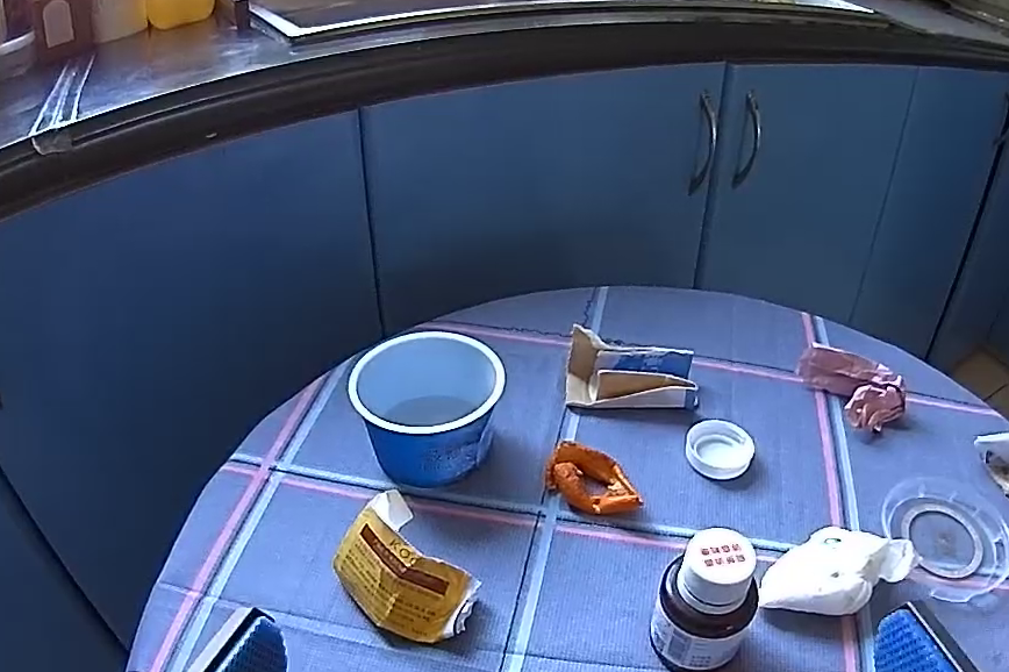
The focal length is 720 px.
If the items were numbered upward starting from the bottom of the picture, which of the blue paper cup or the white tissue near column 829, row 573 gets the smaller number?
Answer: the white tissue
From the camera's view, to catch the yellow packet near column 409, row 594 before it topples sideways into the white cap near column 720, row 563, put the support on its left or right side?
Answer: right
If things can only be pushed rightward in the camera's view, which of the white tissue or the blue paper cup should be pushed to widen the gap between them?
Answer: the white tissue
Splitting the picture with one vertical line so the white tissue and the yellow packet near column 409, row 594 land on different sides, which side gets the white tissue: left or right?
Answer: right
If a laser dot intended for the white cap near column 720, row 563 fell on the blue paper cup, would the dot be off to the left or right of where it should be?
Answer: left
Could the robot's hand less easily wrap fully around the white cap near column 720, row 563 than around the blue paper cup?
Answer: no
